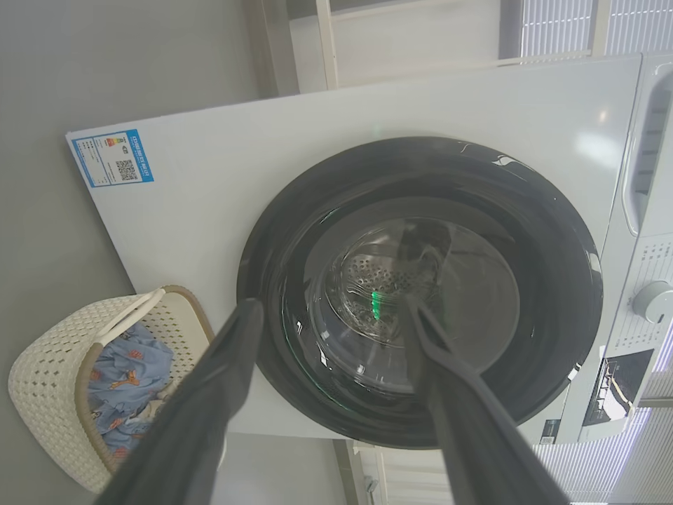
true width of the dial at x=655, y=301 = 51 millimeters
camera depth of the dial at x=655, y=301 = 412 millimeters
